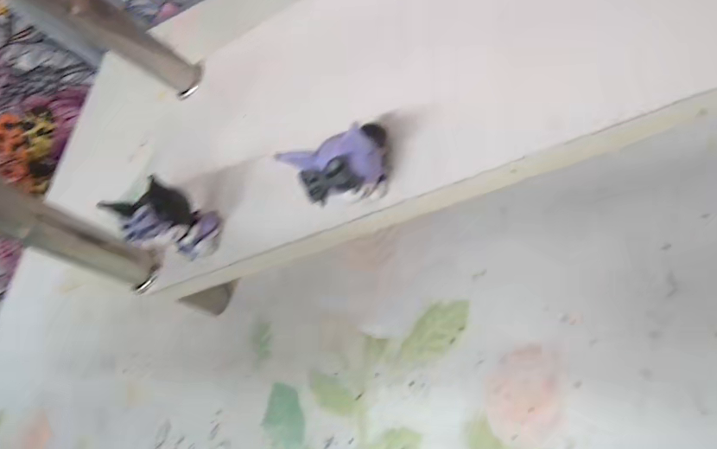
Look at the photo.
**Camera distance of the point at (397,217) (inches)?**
roughly 12.1 inches

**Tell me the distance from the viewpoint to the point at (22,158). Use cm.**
roughly 79.9 centimetres

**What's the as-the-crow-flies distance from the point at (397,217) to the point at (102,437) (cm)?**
roughly 33.3 centimetres

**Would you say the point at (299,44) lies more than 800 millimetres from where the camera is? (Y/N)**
N

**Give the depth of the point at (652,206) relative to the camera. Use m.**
roughly 0.279 metres

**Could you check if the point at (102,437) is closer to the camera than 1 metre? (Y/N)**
Y

